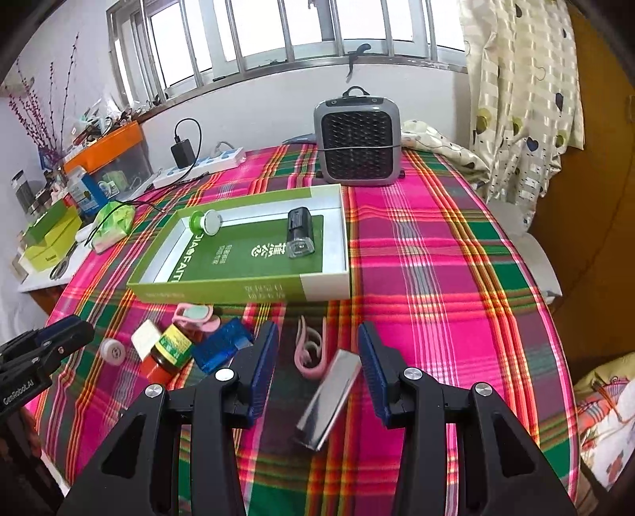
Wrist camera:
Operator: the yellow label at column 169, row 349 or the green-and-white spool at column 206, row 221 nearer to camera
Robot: the yellow label
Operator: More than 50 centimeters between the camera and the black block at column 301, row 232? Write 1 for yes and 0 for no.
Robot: 0
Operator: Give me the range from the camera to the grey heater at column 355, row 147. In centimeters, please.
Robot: 28.9 centimeters
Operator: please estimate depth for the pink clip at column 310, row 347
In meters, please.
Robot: 0.168 meters
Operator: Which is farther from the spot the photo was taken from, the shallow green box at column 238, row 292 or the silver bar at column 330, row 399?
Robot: the shallow green box
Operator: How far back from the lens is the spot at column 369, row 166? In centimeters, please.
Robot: 30.6 centimeters
